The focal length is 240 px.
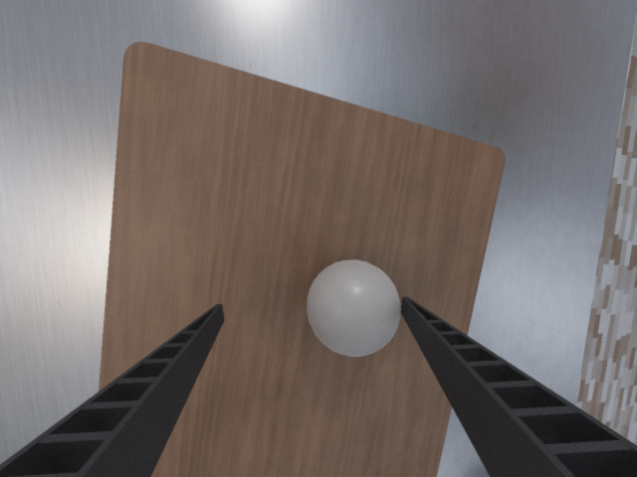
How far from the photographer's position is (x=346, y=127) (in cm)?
16.1

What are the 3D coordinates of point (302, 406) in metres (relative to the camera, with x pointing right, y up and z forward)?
(-0.012, -0.127, 0.179)

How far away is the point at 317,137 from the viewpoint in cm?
15.7

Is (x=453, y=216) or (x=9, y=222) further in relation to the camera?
(x=453, y=216)

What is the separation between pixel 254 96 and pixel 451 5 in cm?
15.9

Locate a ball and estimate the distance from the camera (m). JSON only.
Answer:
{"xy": [353, 308], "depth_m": 0.119}

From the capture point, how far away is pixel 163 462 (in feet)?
0.517

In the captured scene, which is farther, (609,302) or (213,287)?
(609,302)

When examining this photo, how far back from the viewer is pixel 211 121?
14.0 centimetres

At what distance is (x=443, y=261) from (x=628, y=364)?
2.167m

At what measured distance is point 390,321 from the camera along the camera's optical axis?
12.4 centimetres

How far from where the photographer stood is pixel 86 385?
14.1 cm

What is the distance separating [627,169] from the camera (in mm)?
1152

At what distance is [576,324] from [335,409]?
0.884ft

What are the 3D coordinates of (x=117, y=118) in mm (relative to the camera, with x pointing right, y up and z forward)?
(-109, 65, 129)

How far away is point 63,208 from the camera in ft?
0.418

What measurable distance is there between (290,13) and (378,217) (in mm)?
140

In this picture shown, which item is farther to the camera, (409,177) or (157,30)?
(409,177)
